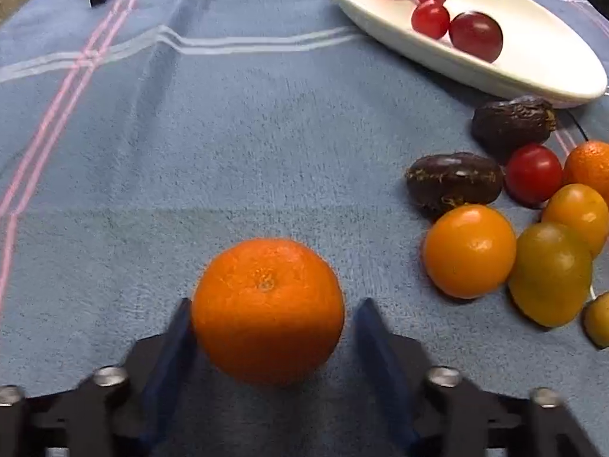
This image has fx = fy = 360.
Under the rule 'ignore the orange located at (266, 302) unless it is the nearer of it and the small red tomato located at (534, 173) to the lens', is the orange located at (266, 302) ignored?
no
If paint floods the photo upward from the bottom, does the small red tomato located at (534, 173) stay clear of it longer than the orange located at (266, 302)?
yes
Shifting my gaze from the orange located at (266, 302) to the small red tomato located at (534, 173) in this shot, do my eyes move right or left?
right
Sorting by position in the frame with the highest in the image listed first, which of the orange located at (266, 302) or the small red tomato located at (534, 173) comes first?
the small red tomato
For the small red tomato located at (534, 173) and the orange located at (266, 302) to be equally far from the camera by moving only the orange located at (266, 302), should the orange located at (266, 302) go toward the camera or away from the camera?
away from the camera
